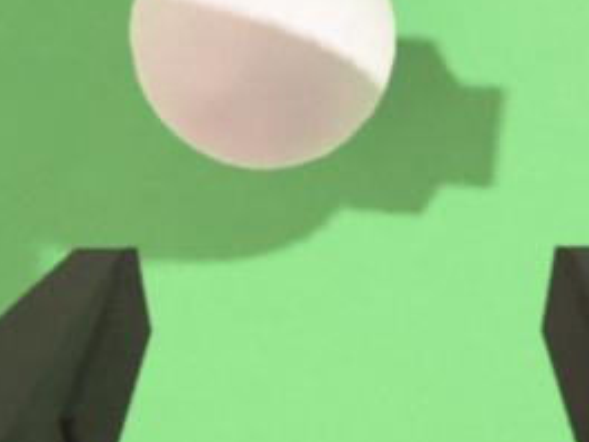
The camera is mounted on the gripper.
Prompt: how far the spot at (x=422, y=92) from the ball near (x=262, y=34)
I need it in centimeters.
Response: 4.9

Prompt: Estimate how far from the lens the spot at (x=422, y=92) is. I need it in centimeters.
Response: 14.2

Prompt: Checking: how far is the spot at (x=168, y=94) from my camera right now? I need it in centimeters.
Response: 11.0

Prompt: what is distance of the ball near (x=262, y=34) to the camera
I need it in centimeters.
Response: 10.2

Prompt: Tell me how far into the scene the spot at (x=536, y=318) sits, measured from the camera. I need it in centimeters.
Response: 16.7

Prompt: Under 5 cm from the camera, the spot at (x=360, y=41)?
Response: nope

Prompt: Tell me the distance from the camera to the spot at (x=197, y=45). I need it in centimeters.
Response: 10.4

